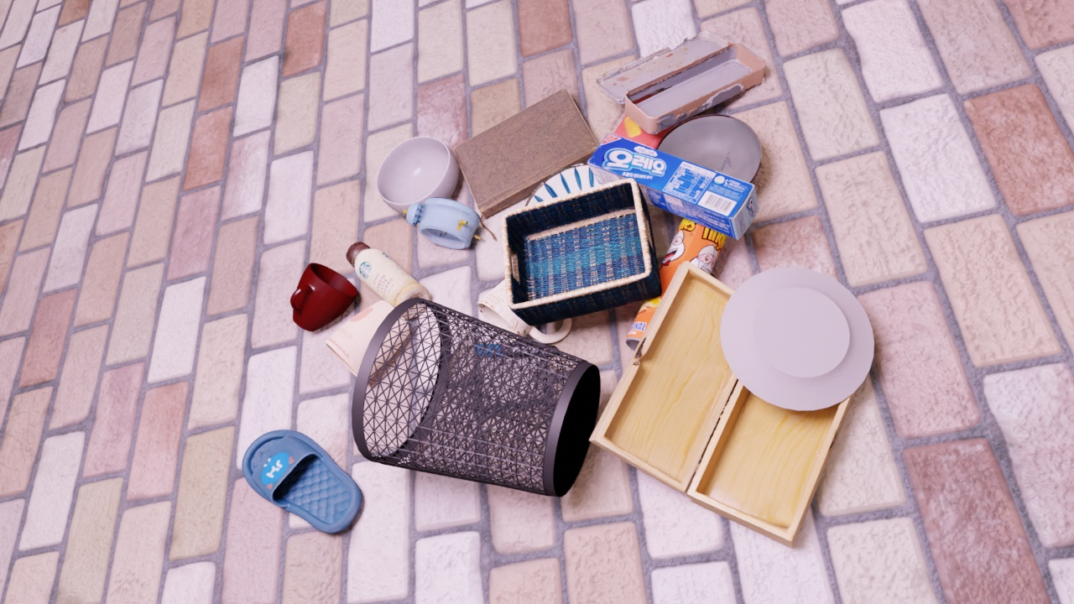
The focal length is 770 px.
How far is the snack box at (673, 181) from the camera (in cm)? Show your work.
Endpoints: (596, 149), (755, 215)
Actual size ~ 22.3 cm
Apparent size = sqrt((755 - 596)**2 + (215 - 149)**2) = 172 px
Distance = focal length * actual size / apparent size = 770 * 22.3 / 172 = 99.8 cm
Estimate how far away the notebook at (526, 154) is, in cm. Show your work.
Endpoints: (466, 183), (585, 119)
Actual size ~ 21.2 cm
Apparent size = sqrt((585 - 466)**2 + (183 - 119)**2) = 135 px
Distance = focal length * actual size / apparent size = 770 * 21.2 / 135 = 120.9 cm
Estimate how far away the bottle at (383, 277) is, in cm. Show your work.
Endpoints: (360, 242), (428, 300)
Actual size ~ 13.8 cm
Apparent size = sqrt((428 - 360)**2 + (300 - 242)**2) = 89 px
Distance = focal length * actual size / apparent size = 770 * 13.8 / 89 = 119.4 cm
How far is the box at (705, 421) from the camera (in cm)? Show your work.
Endpoints: (636, 349), (830, 452)
Actual size ~ 25.8 cm
Apparent size = sqrt((830 - 636)**2 + (452 - 349)**2) = 220 px
Distance = focal length * actual size / apparent size = 770 * 25.8 / 220 = 90.3 cm
